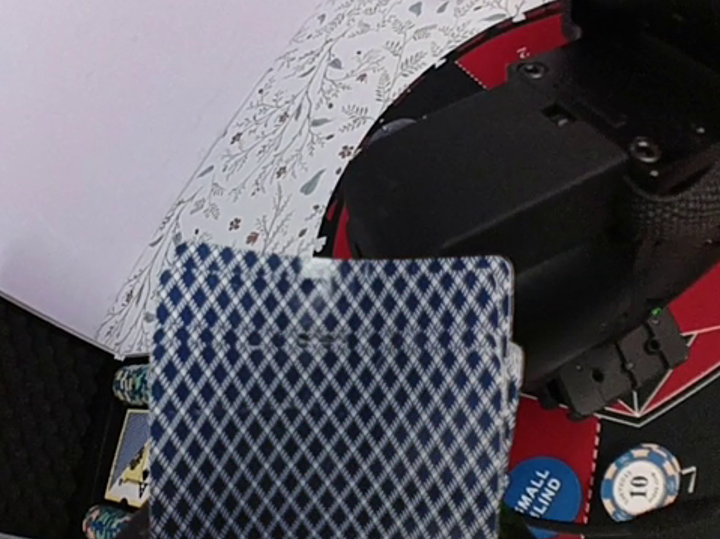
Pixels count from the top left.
Tell me how far into the scene point (215, 358) sits, measured from the camera.
Answer:
7.0 centimeters
Is point (48, 218) further back in the scene than point (394, 293)? True or false?
Answer:
True
Please tell me the depth of point (486, 529) as seen from the camera.
Answer:
6.8 centimeters
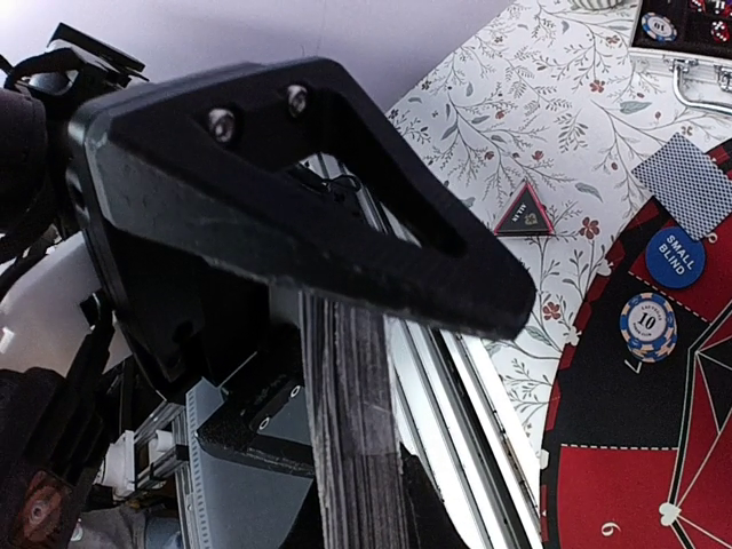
Tell me how far into the scene point (684, 207) sits, measured from the camera.
Answer:
23.0 centimeters
Is point (527, 512) further back in the scene than point (121, 476)? True or false?
Answer:
False
Please tell me the depth of point (140, 383) as seen from the camera.
Answer:
293.6 centimeters
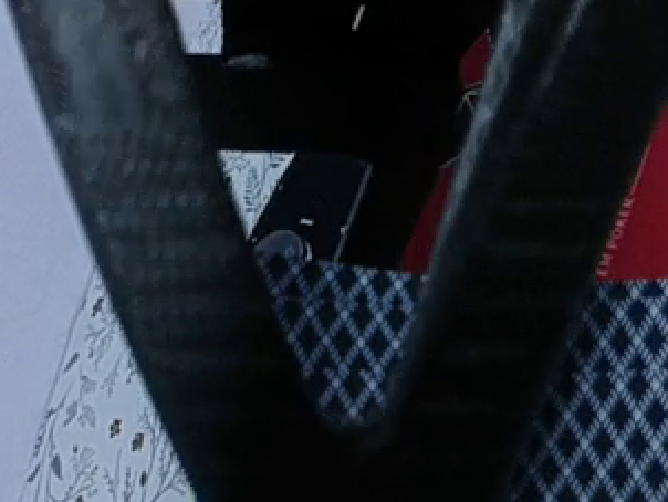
Tell me how far into the scene point (666, 242) sits, measured from the camera.
Answer:
31.1 centimeters
Is point (257, 178) further back in the scene than point (306, 142)? True or false?
Answer:
True
Please tell me the depth of point (58, 206) as seen from the camera.
Answer:
69.8 centimeters
